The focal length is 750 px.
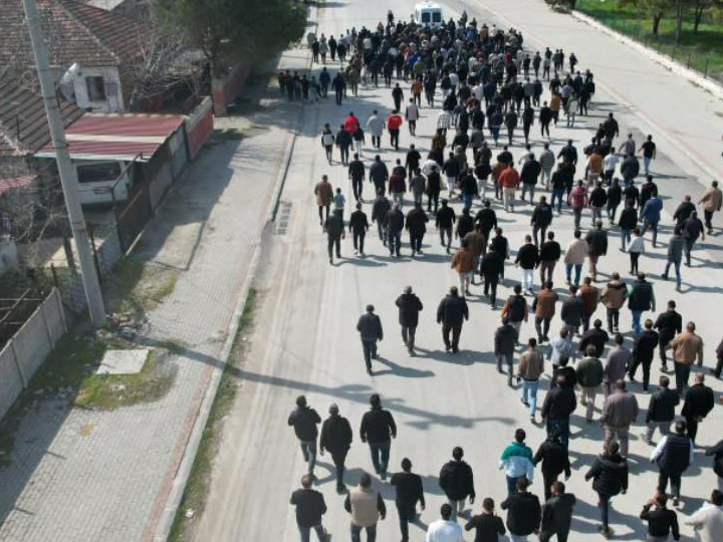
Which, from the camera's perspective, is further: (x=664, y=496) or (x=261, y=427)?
(x=261, y=427)

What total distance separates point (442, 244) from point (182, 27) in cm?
1604

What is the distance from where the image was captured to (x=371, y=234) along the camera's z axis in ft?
54.4

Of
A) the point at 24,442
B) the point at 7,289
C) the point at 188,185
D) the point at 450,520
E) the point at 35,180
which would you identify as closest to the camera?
the point at 450,520

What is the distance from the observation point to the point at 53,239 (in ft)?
57.8

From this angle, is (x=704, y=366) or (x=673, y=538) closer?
(x=673, y=538)

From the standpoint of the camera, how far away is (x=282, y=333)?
13.1 meters

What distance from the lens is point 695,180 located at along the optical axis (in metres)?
19.3

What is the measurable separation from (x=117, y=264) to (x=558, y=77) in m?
17.1

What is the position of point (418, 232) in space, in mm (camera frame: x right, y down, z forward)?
(1133, -771, 14816)

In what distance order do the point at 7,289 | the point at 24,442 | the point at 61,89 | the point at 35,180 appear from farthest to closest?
the point at 61,89, the point at 35,180, the point at 7,289, the point at 24,442

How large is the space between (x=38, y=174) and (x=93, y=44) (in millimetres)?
9948

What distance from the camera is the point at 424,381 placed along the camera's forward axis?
1147 cm

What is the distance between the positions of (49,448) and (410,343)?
5.43 metres

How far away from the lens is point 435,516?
8.80 m

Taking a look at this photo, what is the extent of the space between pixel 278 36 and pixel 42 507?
72.7 feet

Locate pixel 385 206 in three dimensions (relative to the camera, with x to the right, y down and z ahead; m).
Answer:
(0.49, -1.33, 15.34)

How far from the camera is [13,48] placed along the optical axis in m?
27.5

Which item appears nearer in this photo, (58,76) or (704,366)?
(704,366)

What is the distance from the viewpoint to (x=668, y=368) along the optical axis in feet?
37.2

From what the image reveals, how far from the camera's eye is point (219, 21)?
26.8 metres

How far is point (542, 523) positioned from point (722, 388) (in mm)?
4680

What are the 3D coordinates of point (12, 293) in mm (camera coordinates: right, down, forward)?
(-6131, 386, 13579)
